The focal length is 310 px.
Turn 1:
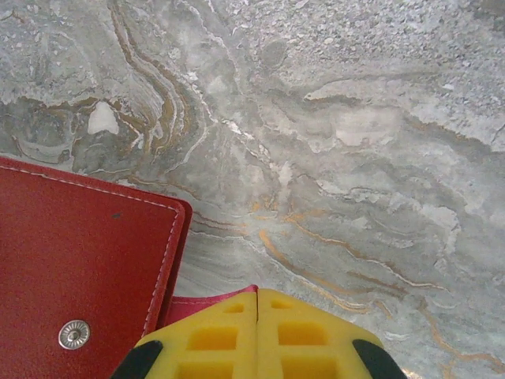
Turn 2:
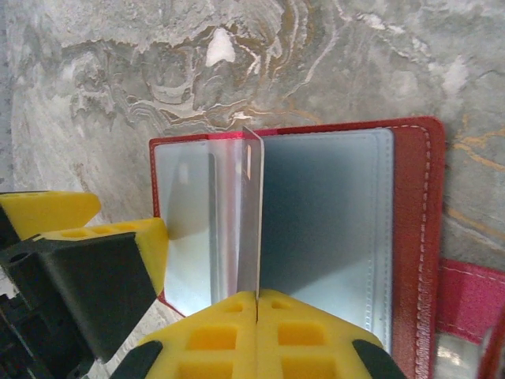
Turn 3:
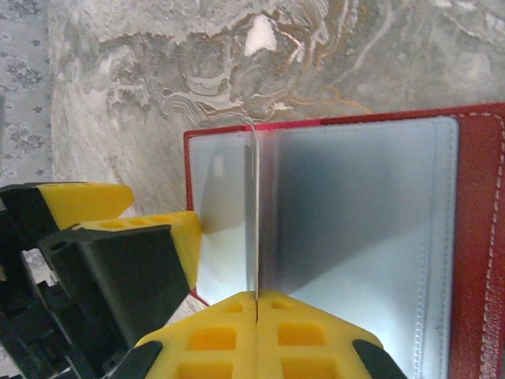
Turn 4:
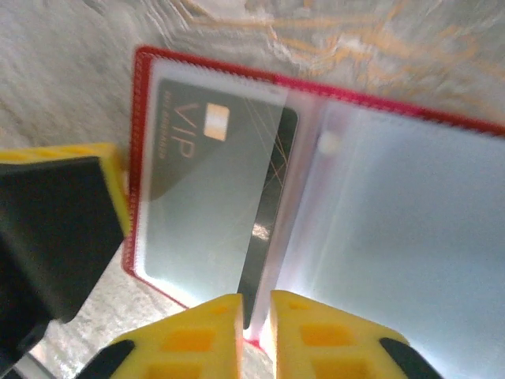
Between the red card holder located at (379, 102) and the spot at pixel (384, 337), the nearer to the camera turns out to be the spot at pixel (384, 337).
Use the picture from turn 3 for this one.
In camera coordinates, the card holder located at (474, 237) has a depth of 7.8 centimeters.
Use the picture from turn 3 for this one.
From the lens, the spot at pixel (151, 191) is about 24.3 centimeters away.
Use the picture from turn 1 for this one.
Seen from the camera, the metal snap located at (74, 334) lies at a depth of 10.4 centimeters.
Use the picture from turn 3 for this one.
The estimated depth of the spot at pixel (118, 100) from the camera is 28.5 centimeters.
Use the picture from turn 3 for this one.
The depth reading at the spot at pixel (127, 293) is 12.5 centimeters.
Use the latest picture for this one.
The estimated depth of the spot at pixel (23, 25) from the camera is 15.5 centimeters.
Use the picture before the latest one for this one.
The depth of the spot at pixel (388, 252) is 9.4 centimeters.
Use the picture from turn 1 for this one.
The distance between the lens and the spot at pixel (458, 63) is 11.0 centimeters.
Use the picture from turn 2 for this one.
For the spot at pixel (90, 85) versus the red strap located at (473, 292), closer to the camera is the red strap located at (473, 292).
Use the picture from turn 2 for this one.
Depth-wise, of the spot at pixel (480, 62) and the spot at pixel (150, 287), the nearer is the spot at pixel (480, 62).
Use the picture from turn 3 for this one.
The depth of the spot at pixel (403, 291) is 9.2 centimeters.
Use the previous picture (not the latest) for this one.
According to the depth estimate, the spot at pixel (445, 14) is 8.8 centimeters from the camera.
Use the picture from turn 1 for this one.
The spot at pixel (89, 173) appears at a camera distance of 16.8 centimeters.
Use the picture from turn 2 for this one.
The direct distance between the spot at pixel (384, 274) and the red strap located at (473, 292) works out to 2.3 centimeters.
